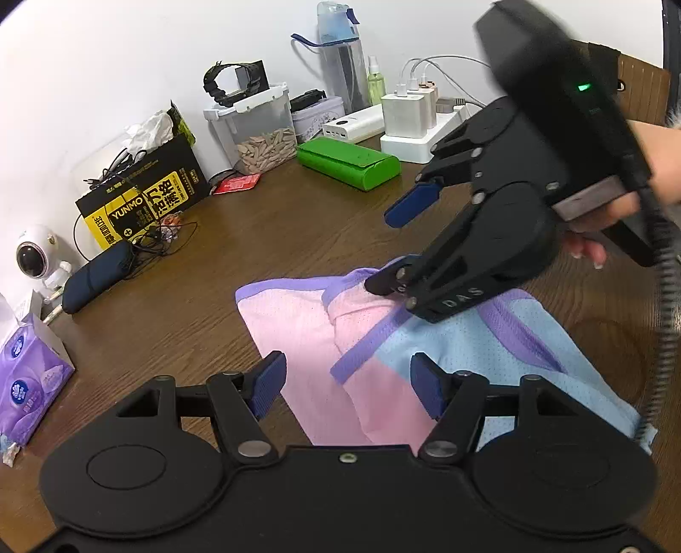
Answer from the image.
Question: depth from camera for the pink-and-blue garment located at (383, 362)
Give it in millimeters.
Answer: 185mm

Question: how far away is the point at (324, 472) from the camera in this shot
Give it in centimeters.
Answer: 5.4cm

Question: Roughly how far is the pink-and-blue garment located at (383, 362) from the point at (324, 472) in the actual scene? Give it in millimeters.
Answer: 134mm

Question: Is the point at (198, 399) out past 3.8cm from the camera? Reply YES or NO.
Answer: YES

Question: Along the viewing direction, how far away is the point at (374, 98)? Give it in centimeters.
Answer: 54.1cm

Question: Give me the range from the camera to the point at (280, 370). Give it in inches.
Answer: 5.2in

